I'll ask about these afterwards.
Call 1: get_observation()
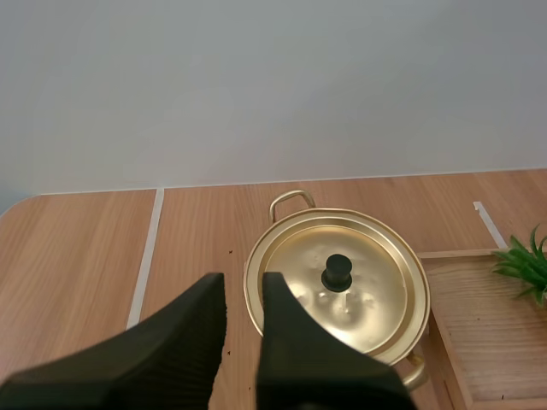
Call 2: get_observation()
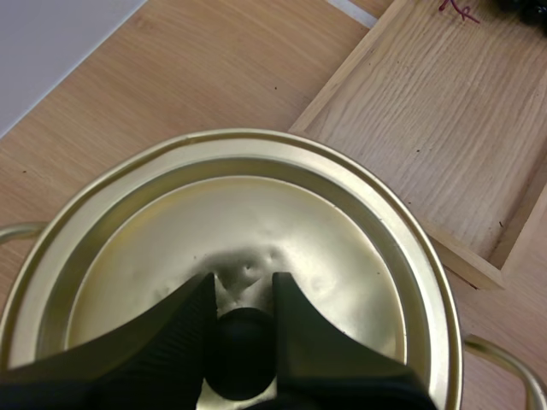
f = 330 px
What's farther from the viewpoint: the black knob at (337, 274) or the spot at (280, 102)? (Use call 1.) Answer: The spot at (280, 102).
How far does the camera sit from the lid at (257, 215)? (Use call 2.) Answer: Roughly 143 mm.
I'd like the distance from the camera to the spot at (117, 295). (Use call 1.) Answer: Roughly 382 mm.
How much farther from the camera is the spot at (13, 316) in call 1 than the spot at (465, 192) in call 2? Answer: 146 mm.
